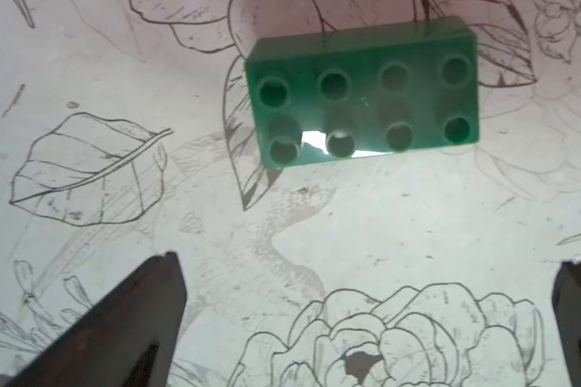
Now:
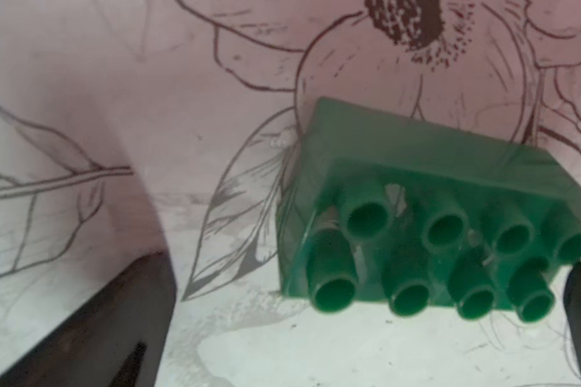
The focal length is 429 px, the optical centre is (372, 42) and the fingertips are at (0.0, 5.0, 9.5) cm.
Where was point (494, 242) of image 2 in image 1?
[380, 86]
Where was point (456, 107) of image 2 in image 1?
[352, 8]
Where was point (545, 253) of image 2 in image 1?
[440, 81]
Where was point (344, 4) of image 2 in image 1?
out of view
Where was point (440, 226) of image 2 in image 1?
[327, 85]
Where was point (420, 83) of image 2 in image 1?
[313, 3]
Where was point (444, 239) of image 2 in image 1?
[336, 94]
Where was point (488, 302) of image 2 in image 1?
[410, 133]
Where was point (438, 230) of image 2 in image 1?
[327, 88]
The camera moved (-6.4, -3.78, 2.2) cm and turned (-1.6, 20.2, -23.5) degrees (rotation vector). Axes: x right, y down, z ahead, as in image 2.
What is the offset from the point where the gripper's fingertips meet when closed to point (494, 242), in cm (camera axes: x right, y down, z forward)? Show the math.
In image 1: (380, 86)
Lens distortion: small
Without the rotation = (380, 86) rotated by (1.6, -20.2, 23.5) degrees = (210, 44)
Shift in x = 210 - 494 = -284 px
Pixels from centre = 210 - 372 = -162 px
Depth = (focal length · move right - pixels from centre · move ahead) / shift = (429 · (-6.4) - (-162) · 2.2) / (-284) = (-2745.6 - (-356.4)) / (-284) = -2389.2 / (-284) = 8.4 cm
Right of the camera ≈ 2.4 cm
Down from the camera ≈ 3.7 cm
Offset = (right, down, depth) - fingertips = (2.4, 3.7, 8.4) - (0.0, 5.0, 9.5) = (2.4, -1.3, -1.1) cm
If I closed now, would that point be between the fingertips? maybe
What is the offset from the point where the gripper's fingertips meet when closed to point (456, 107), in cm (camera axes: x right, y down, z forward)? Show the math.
In image 1: (352, 8)
Lens distortion: small
Without the rotation = (352, 8) rotated by (1.6, -20.2, 23.5) degrees = (215, -45)
Shift in x = 215 - 456 = -241 px
Pixels from centre = 215 - 372 = -157 px
Depth = (focal length · move right - pixels from centre · move ahead) / shift = (429 · (-6.4) - (-157) · 2.2) / (-241) = (-2745.6 - (-345.4)) / (-241) = -2400.2 / (-241) = 10.0 cm
Right of the camera = (x - centre x) · depth / focal length = (456 - 372) · 10.0 / 429 = 2.0 cm
Down from the camera = (y - centre y) · depth / focal length = (107 - 42) · 10.0 / 429 = 1.5 cm
Offset = (right, down, depth) - fingertips = (2.0, 1.5, 10.0) - (0.0, 5.0, 9.5) = (2.0, -3.5, 0.5) cm
If I closed now, would that point be between the fingertips? no
